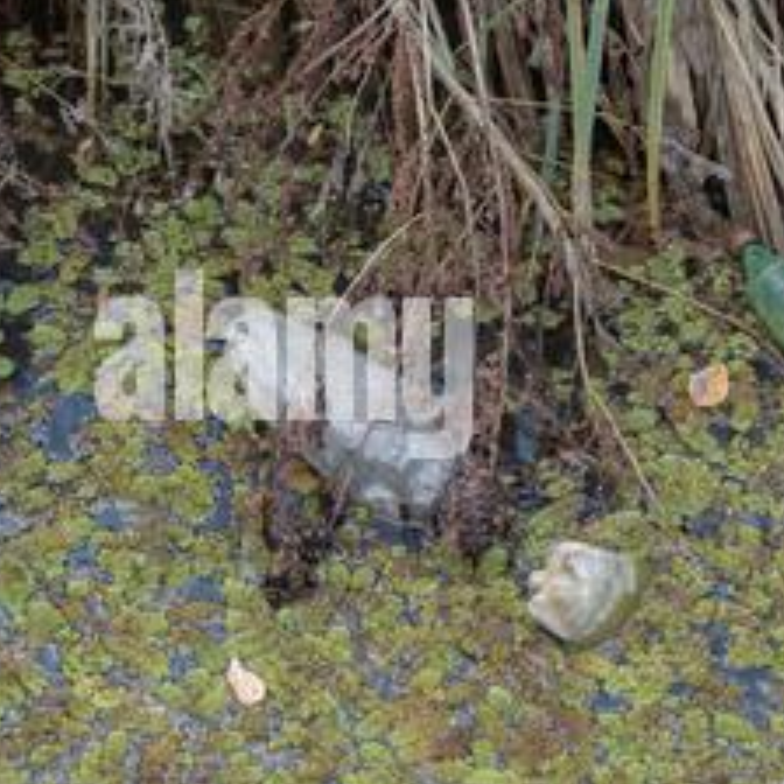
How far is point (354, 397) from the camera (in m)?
2.465
